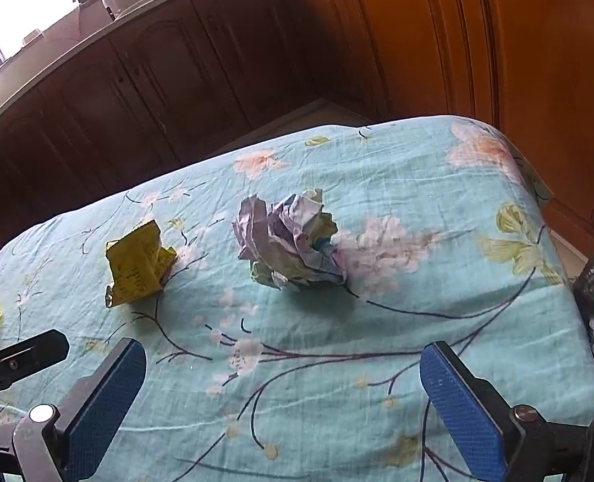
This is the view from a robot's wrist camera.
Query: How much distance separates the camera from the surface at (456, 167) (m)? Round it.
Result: Looks like 0.24 m.
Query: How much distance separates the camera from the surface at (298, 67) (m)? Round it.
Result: Looks like 1.41 m.
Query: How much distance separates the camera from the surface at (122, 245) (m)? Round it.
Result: Looks like 0.23 m.
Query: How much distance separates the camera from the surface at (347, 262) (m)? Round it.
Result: Looks like 0.22 m.
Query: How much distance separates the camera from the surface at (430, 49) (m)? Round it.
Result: Looks like 0.72 m.
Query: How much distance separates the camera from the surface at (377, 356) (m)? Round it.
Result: Looks like 0.17 m.
